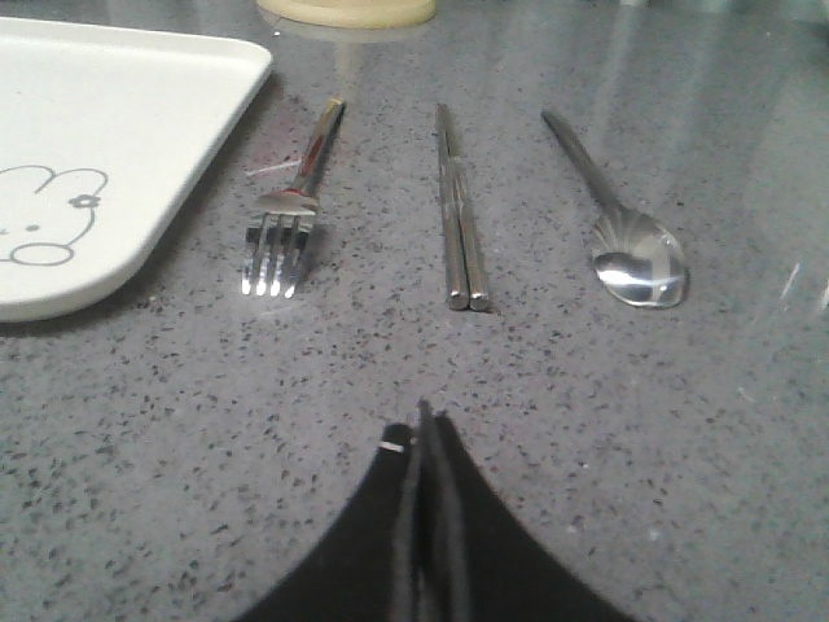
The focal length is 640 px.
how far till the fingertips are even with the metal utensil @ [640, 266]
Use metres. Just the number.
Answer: 0.137
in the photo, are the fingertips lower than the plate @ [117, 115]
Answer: yes
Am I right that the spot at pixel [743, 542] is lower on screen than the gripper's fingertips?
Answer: yes
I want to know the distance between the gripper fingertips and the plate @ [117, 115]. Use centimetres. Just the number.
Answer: 28.0
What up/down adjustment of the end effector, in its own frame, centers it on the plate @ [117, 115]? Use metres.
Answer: 0.042 up
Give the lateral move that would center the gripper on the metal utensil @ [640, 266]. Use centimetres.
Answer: 8.4 to the right
